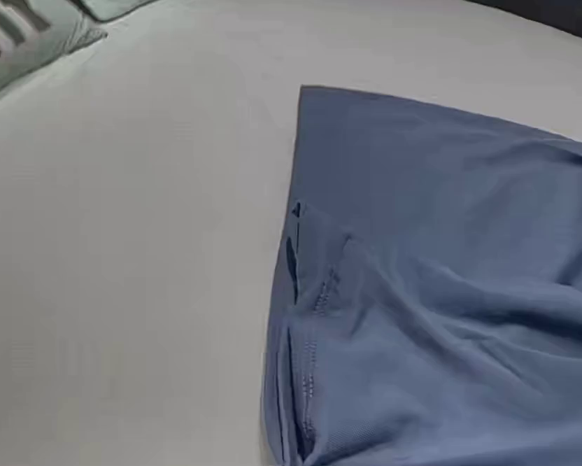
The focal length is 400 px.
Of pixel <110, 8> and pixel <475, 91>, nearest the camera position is pixel <475, 91>.
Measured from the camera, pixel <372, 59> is 44.3 centimetres away.
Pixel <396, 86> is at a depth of 37.9 centimetres.
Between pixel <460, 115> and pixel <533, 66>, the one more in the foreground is pixel <460, 115>.
